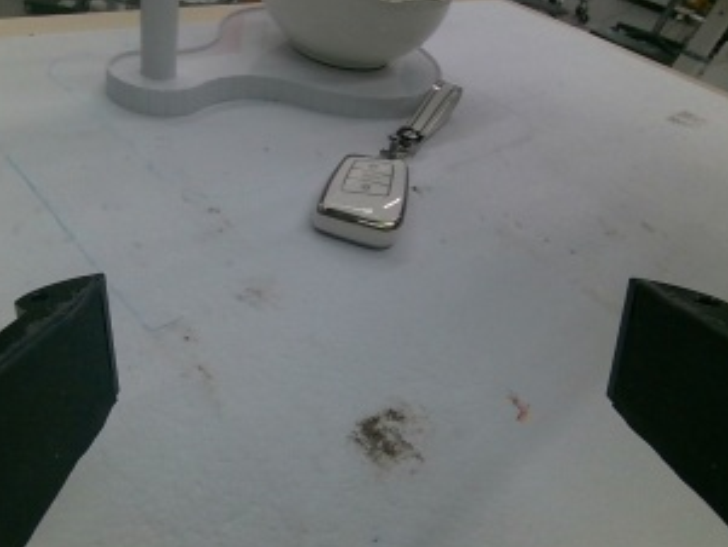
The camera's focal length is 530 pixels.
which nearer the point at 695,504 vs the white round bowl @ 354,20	point at 695,504
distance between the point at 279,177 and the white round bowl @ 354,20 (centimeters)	12.2
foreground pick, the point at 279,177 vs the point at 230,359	point at 230,359
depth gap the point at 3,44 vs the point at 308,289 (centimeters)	8.7
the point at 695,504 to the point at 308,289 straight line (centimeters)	15.1
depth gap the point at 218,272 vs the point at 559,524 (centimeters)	3.9
